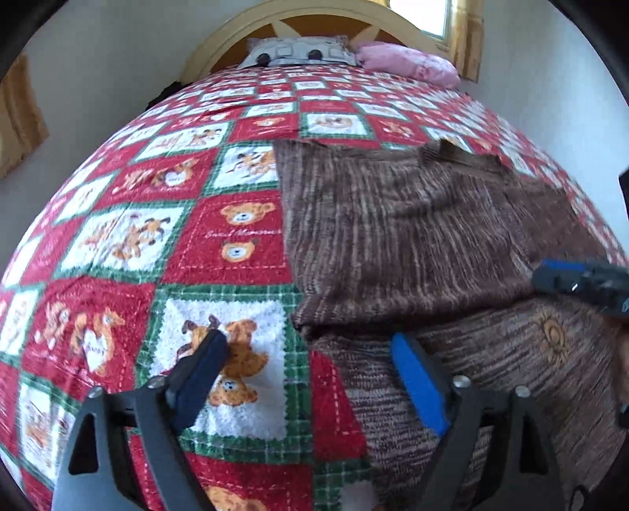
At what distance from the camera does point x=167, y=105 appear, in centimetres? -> approximately 48.8 centimetres
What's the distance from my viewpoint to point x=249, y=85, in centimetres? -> approximately 54.9 centimetres
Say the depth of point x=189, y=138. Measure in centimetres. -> approximately 27.6 centimetres
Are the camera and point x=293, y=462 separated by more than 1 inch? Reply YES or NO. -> YES
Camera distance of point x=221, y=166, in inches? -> approximately 8.7 inches
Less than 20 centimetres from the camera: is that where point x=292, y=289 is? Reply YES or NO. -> YES
